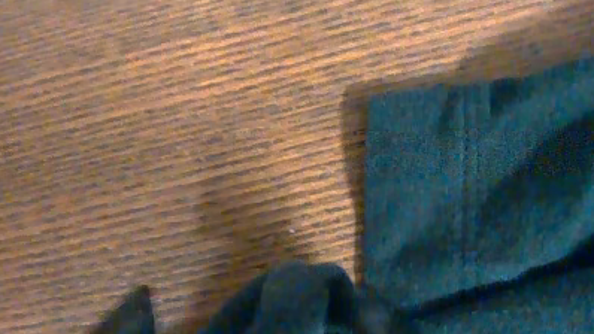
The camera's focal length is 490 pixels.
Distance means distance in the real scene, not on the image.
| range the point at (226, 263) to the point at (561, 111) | 3.3 inches. |
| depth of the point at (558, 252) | 4.4 inches. |
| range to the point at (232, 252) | 4.5 inches. |
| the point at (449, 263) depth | 4.4 inches. |
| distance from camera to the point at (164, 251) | 4.5 inches. |
